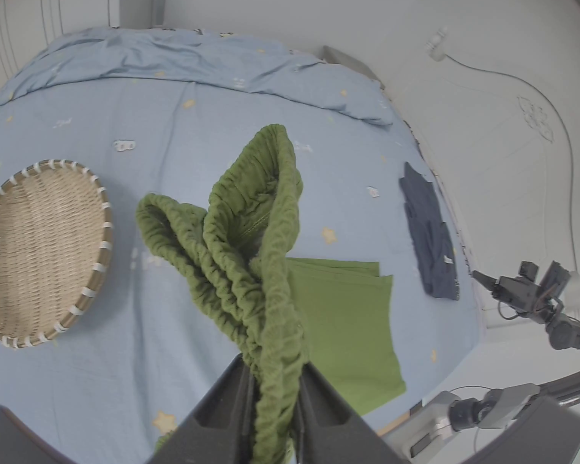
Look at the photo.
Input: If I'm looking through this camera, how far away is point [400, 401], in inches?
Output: ~12.6 in
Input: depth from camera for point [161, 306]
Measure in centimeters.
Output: ~23.1 cm
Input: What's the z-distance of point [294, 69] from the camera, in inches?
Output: ~22.6 in
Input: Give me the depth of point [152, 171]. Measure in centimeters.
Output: ~30.3 cm
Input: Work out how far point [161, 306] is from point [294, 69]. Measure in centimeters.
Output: ~77.1 cm
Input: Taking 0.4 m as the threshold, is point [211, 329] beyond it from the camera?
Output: No
